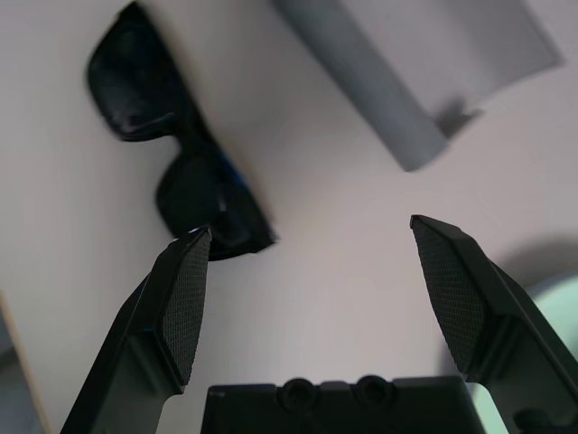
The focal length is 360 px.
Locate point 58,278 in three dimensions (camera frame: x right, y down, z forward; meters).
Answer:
(-0.129, 0.034, 0.199)

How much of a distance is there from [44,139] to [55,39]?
0.189 feet

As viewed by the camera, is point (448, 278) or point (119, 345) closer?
point (119, 345)

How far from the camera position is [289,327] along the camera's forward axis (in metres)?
0.222

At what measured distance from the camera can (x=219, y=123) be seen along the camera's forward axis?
0.215 meters

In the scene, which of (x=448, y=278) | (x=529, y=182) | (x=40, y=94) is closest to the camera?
(x=448, y=278)

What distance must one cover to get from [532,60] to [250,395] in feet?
0.978

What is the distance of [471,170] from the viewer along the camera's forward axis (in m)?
0.243

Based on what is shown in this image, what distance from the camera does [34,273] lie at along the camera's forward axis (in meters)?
0.197

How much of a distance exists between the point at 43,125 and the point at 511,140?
0.299 meters

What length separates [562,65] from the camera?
25.5 centimetres

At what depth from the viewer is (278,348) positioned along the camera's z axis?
221 mm

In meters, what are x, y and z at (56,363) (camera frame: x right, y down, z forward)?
(-0.130, 0.083, 0.199)

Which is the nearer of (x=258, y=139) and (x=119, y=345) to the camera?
(x=119, y=345)

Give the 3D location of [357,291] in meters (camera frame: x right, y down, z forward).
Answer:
(0.046, 0.048, 0.229)

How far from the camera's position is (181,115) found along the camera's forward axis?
191mm

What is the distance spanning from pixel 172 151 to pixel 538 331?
193mm

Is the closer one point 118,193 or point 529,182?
point 118,193

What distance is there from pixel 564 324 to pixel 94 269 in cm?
30.9

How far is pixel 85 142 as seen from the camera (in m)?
0.202

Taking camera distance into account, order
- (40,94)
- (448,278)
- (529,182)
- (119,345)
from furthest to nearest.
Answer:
(529,182) → (40,94) → (448,278) → (119,345)

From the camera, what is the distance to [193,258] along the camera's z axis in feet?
0.358

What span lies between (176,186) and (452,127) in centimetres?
17.9
